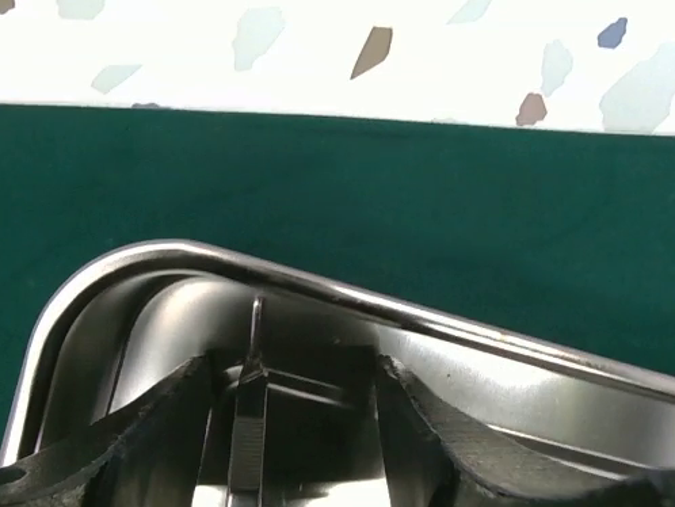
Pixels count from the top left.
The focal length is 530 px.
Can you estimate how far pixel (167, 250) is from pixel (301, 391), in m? 0.054 m
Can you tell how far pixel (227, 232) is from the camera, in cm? 15.2 cm
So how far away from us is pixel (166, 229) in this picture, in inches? 5.9 in
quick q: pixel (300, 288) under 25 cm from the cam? Yep
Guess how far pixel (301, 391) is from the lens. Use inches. 5.8 in
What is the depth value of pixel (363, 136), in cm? 15.6 cm
